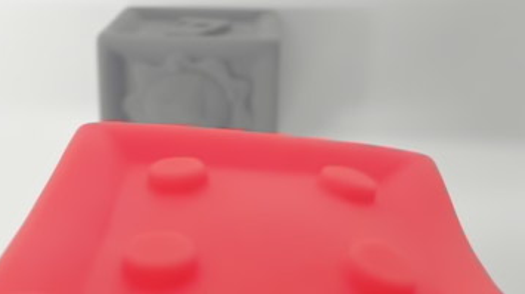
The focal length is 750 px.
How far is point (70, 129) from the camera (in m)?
0.279
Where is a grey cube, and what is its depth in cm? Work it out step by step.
Pixel: (178, 65)
Endpoints: (100, 62), (277, 71)
Apparent size = sqrt((277 - 100)^2 + (71 - 62)^2) = 177 px
Actual size: about 5.2 cm
Distance = focal length * actual size / apparent size = 750 * 5.2 / 177 = 22.0 cm
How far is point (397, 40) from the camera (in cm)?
27.0
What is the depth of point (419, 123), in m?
0.278
